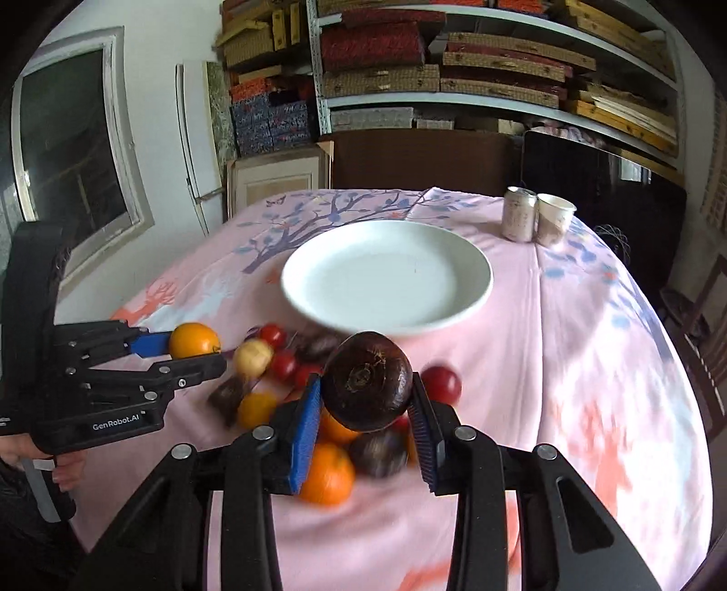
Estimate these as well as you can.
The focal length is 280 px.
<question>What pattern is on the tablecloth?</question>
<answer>Tree branches and leaves, with coral-like shapes</answer>
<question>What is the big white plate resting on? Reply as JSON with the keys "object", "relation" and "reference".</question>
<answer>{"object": "white plate", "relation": "on", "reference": "table covered with a pink cloth"}</answer>
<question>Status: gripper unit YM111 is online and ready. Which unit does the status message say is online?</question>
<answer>YM111</answer>
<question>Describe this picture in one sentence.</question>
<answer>Two black grippers hold round fruits over a table with a pink patterned cloth, where more fruit and a large white plate sit in front of shelves stacked with boxes.</answer>
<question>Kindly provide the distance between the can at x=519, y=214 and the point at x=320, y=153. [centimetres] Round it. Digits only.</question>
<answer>107</answer>
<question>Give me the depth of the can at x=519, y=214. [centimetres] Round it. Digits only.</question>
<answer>41</answer>
